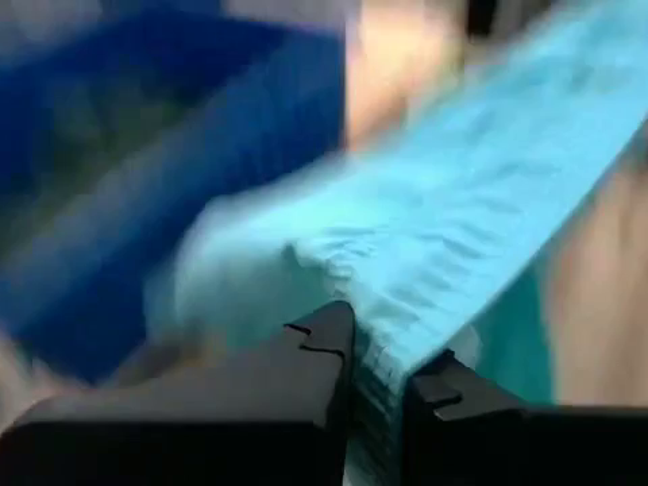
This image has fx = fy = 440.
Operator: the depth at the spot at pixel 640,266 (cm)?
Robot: 52.8 cm
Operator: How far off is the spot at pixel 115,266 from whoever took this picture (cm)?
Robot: 37.9 cm
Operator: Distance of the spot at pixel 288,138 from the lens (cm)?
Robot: 53.5 cm
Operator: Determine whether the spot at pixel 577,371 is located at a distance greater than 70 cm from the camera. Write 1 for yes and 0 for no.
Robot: 0
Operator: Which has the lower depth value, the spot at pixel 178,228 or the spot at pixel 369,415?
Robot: The spot at pixel 369,415
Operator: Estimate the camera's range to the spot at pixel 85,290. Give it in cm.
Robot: 36.1 cm
